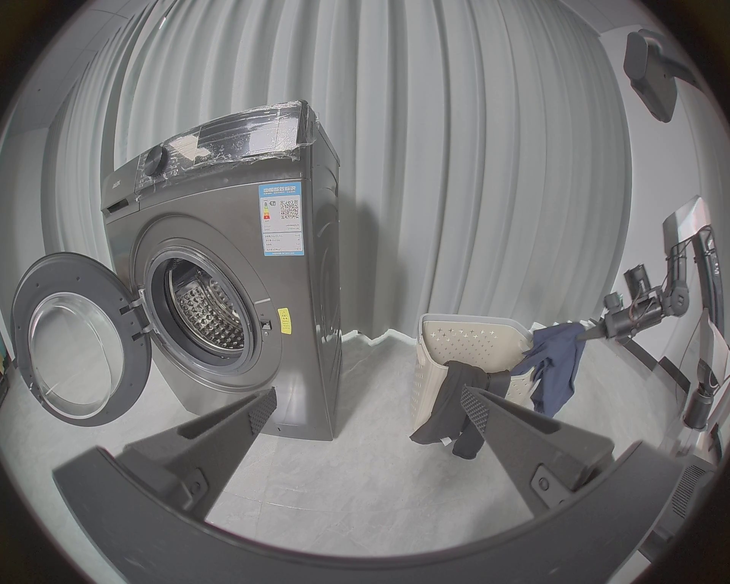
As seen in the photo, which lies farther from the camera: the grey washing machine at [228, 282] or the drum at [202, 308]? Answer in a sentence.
Of the grey washing machine at [228, 282] and the drum at [202, 308], the one farther from the camera is the drum.
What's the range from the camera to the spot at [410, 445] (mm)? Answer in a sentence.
The range from the camera to the spot at [410, 445] is 535 mm.
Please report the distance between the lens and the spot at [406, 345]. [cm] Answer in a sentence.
The depth of the spot at [406, 345] is 103.5 cm.
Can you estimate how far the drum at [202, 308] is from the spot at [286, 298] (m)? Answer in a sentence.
The straight-line distance between the spot at [286, 298] and the drum at [202, 308] is 0.476 m.
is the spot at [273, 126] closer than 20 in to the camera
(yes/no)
Yes
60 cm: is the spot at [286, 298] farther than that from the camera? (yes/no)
No
